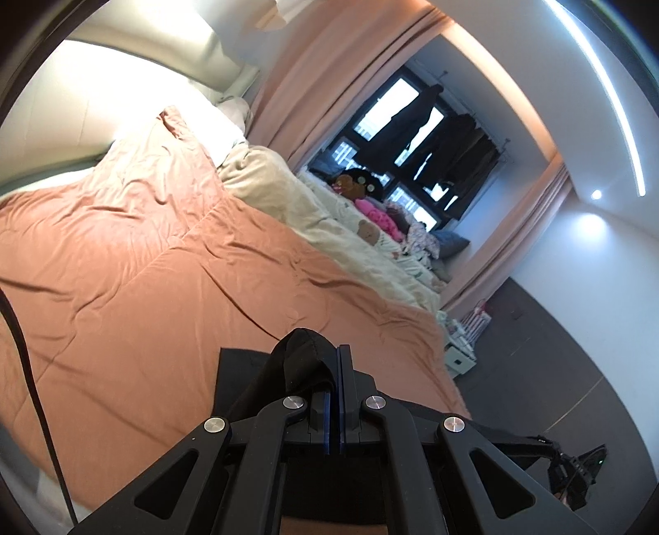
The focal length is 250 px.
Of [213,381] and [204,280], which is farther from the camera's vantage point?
[204,280]

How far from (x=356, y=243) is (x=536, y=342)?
148.2 cm

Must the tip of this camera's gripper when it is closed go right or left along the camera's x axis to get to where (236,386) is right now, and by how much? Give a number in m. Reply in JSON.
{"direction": "left", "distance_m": 0.163}

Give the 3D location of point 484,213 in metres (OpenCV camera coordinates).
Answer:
(1.515, -0.705, 2.083)

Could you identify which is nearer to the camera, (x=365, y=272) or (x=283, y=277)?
(x=283, y=277)

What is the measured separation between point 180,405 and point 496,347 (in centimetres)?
204.7

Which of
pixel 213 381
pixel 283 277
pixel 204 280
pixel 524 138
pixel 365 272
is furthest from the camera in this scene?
pixel 524 138

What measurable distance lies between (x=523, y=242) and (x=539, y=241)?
0.292m

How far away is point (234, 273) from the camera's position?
65.9 centimetres

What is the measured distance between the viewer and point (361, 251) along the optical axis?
4.132 feet

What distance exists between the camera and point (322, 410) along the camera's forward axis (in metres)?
0.078

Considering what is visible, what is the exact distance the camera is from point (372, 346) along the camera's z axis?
33.16 inches

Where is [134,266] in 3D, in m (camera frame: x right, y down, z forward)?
(-0.419, -0.041, 0.415)

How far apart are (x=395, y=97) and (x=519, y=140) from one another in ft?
4.164

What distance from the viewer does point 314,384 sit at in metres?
0.094

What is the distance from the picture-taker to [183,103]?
676 mm

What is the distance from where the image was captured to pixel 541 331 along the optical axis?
1330 millimetres

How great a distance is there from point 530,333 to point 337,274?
1572 mm

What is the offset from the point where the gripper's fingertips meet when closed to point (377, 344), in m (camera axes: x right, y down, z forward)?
(0.165, 0.178, 0.749)

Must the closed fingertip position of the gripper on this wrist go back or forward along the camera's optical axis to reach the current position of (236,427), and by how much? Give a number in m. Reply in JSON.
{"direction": "back", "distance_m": 0.060}

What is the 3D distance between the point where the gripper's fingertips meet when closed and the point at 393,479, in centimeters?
8.6

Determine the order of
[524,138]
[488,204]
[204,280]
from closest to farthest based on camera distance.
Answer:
[204,280], [524,138], [488,204]

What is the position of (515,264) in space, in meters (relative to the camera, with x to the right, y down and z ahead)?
(1.540, -0.175, 1.701)

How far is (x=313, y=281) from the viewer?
2.975ft

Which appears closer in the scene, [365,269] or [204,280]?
[204,280]

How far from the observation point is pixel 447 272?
2.171 meters

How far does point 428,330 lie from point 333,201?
3.337ft
